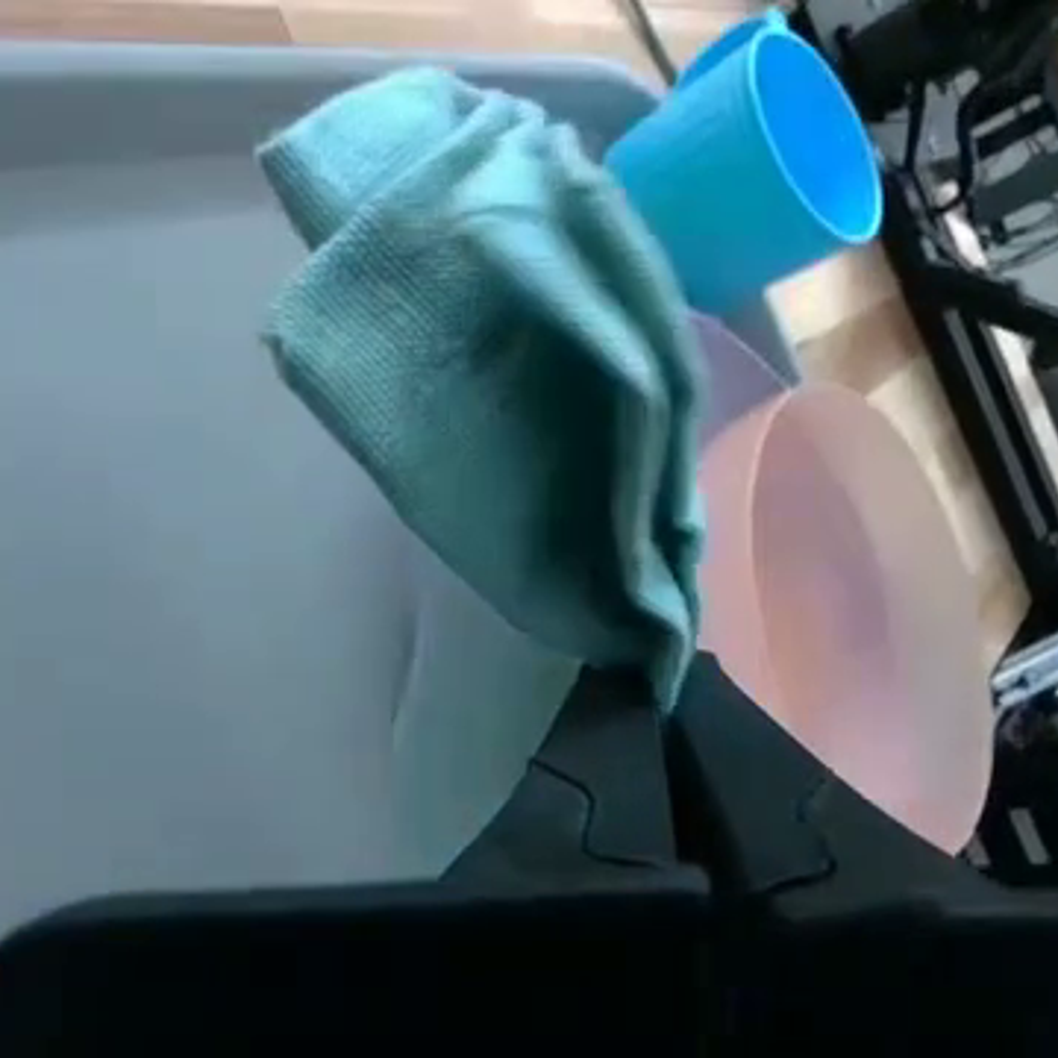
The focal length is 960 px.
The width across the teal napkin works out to four centimetres.
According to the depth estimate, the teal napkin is ten centimetres from the camera.
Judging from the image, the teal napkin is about seven centimetres long.
